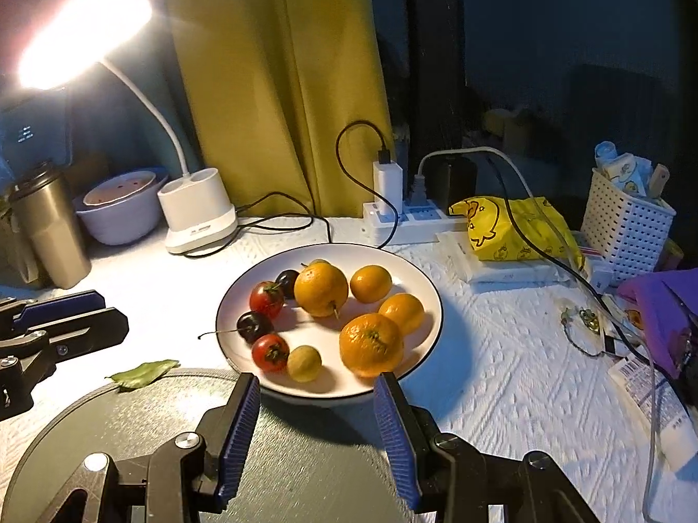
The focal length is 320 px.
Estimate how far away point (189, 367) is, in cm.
24.4
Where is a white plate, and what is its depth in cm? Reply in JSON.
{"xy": [296, 325], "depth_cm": 26.5}
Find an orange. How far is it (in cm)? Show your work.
Position in the image: (371, 346)
Endpoints: (341, 356), (401, 333)
Apparent span = √((401 - 341)² + (356 - 333)²) = 64 px
Physical span ≈ 4.3 cm
Distance = focal length × physical span / apparent span = 320 × 4.3 / 64 = 21.5 cm
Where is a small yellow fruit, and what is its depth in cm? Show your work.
Position in the image: (403, 306)
Endpoints: (389, 298), (419, 325)
Apparent span = √((419 - 389)² + (325 - 298)²) = 40 px
Physical span ≈ 3.1 cm
Distance = focal length × physical span / apparent span = 320 × 3.1 / 40 = 24.8 cm
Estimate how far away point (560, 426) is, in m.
0.16
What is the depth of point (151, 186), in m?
0.40
